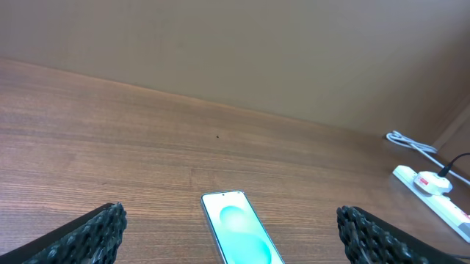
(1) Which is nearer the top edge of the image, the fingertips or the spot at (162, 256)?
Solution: The fingertips are nearer the top of the image than the spot at (162, 256).
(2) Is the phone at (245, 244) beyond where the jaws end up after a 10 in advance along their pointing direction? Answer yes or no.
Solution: no
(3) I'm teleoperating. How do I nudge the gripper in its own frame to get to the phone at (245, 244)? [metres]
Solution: Shift 0.013 m right, 0.174 m down and 0.126 m forward.
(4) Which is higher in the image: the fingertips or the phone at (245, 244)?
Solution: In the image, the fingertips appear higher than the phone at (245, 244).
